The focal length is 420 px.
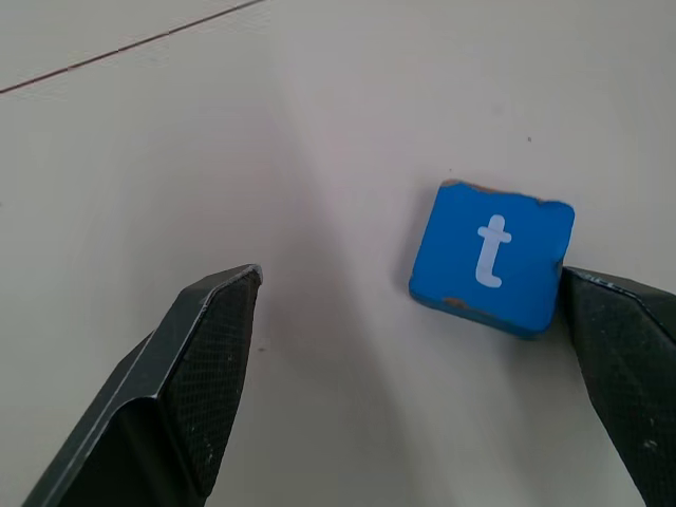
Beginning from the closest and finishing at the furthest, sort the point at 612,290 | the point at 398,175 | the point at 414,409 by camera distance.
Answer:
the point at 612,290, the point at 414,409, the point at 398,175

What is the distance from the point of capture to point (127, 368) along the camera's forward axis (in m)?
0.061

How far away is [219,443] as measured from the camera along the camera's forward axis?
0.072 meters

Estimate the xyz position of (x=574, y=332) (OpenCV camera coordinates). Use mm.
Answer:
(52, 17, 88)

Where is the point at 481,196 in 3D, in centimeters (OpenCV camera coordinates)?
(3.6, -1.3, 10.1)

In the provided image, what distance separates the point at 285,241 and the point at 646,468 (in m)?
0.089

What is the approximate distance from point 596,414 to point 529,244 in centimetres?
4.0

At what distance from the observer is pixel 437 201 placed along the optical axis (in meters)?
0.102

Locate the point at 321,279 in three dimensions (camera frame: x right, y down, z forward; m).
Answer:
(-0.003, 0.007, 0.111)

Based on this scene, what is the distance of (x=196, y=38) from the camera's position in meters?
0.150

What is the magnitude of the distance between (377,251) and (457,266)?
0.076 ft

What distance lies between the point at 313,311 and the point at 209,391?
42 millimetres

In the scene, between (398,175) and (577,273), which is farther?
(398,175)

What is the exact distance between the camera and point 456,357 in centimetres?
10.0

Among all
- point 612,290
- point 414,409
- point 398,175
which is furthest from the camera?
point 398,175

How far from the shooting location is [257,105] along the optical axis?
0.135 m

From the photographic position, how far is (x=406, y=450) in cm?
9.4

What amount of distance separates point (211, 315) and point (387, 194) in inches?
2.50

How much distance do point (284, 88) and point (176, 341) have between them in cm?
9.8

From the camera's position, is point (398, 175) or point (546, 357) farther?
point (398, 175)

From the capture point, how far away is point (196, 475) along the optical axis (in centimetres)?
6.4

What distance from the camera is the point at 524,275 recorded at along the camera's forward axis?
94 millimetres

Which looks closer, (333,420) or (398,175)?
(333,420)
